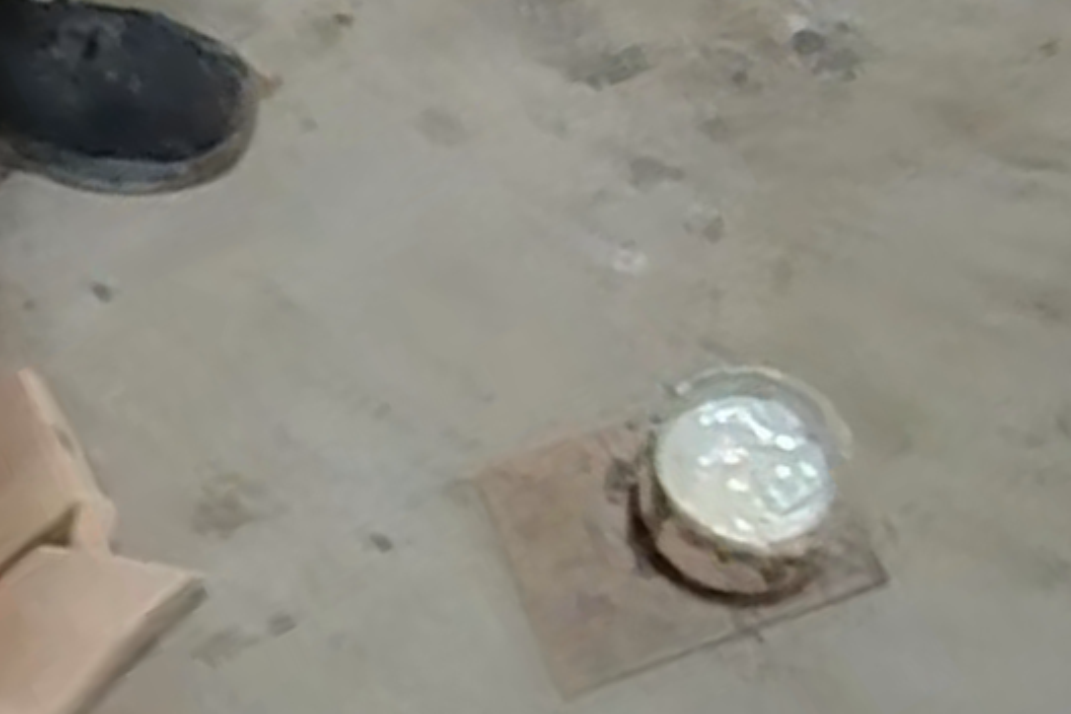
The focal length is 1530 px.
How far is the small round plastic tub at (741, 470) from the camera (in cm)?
63.5
